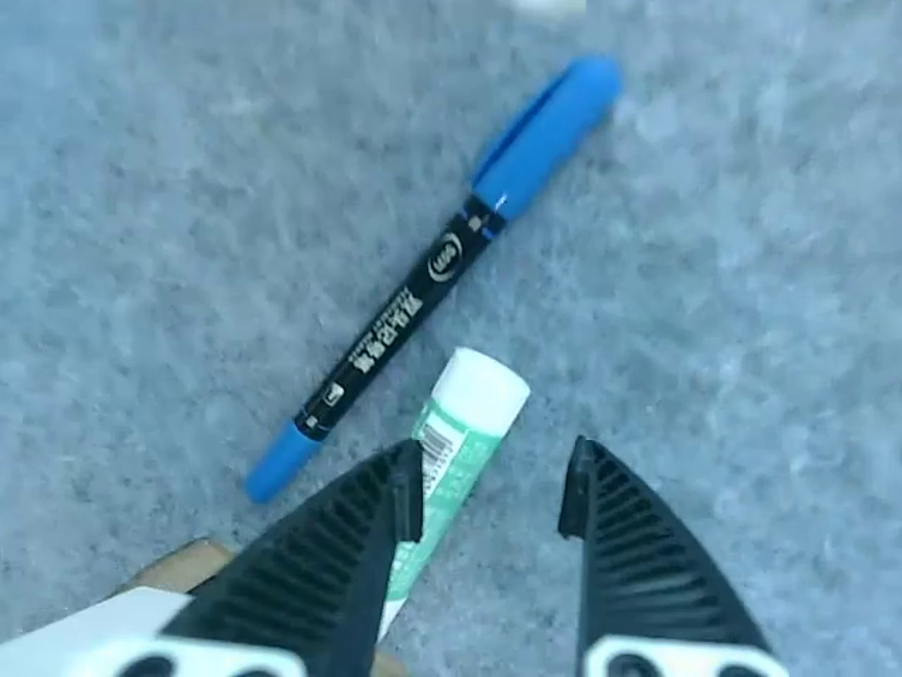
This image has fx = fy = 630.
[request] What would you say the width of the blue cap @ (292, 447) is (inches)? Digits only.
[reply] 0.4
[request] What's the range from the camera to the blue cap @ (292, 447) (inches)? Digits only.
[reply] 6.7
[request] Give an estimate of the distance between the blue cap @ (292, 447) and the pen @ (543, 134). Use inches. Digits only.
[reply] 4.0
